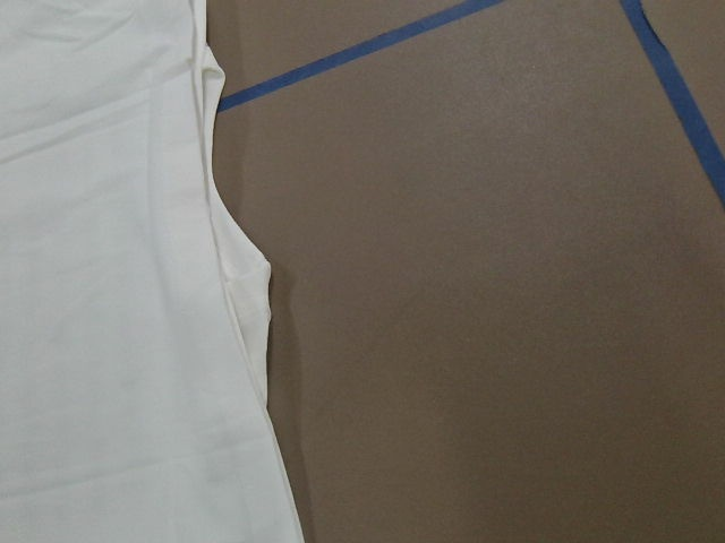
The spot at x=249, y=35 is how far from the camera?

13.7 in from the camera.

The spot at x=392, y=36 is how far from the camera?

12.3 in from the camera.

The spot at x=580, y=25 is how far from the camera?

11.0 in from the camera.

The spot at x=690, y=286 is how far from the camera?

8.9 in from the camera.

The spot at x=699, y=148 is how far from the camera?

9.5 in from the camera.

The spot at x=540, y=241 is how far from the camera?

9.9 in from the camera.

